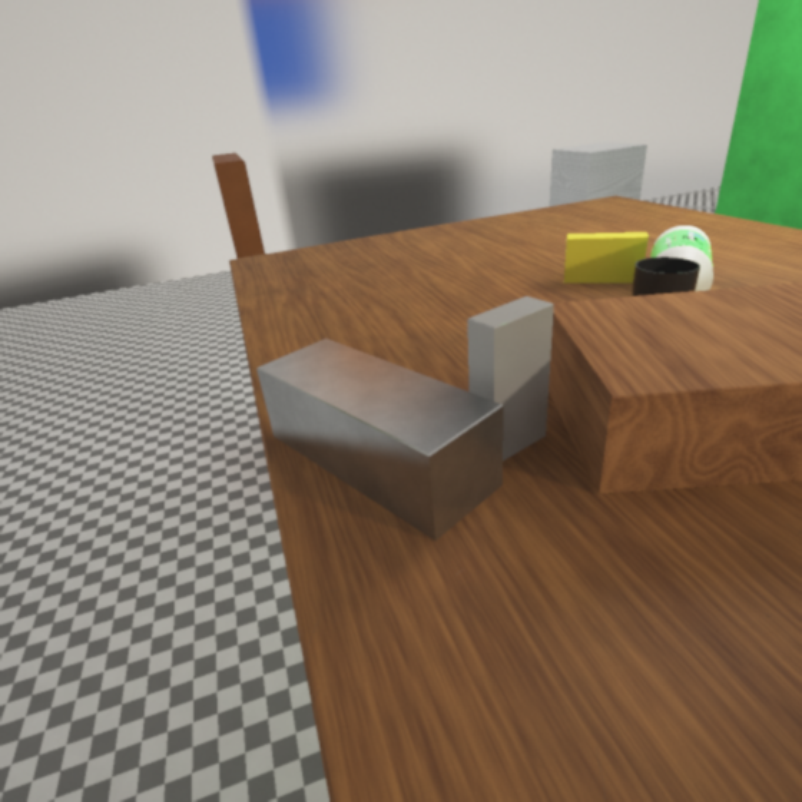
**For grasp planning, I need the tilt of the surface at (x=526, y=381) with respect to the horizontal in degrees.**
90°

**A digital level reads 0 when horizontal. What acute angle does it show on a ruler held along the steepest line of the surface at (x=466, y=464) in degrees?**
90°

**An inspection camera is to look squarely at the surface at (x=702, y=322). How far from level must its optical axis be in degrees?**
90°

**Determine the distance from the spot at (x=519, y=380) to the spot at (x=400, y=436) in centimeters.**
9.2 cm

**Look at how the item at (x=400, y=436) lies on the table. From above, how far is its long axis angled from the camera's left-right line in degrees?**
46°

